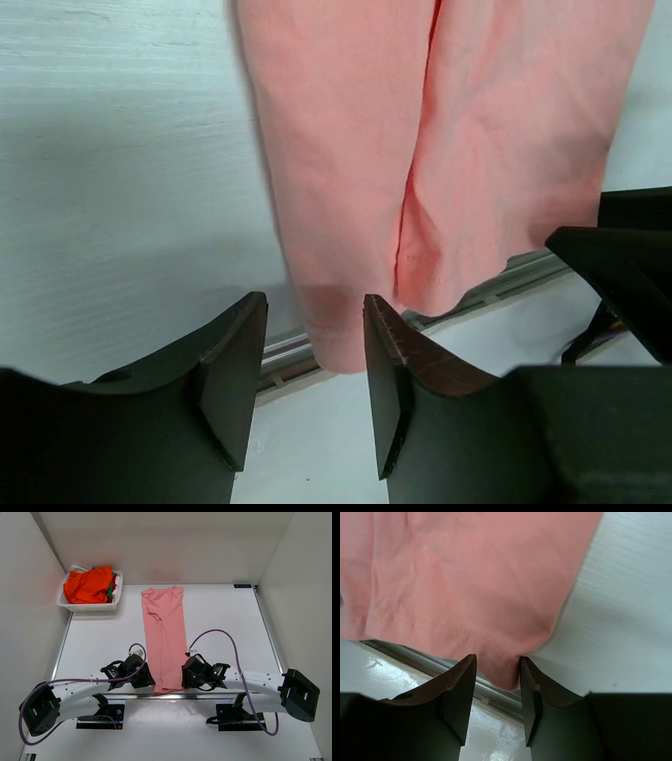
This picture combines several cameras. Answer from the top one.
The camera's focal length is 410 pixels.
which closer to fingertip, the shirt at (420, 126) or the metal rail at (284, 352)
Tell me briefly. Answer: closer: the metal rail
